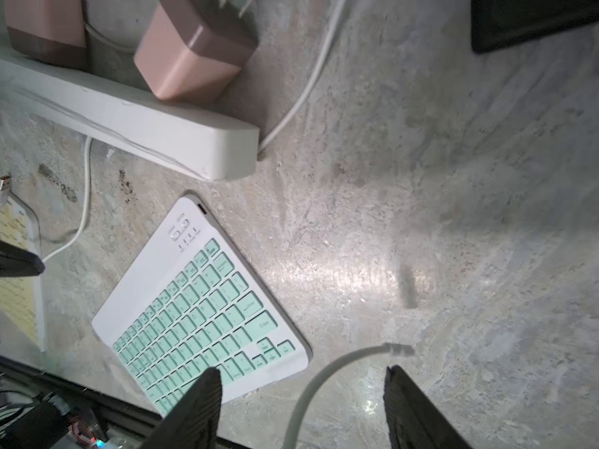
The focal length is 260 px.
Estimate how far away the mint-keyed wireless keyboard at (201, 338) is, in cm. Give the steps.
True size ≈ 15.2 cm
Edge pixels: (139, 254), (243, 394)
Size in the image = sqrt((243 - 139)^2 + (394 - 254)^2) = 174 px
Depth = focal length * true size / size in the image = 260 * 15.2 / 174 = 22.7 cm
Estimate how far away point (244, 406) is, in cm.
25.3
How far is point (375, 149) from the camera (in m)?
0.14
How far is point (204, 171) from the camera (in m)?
0.13
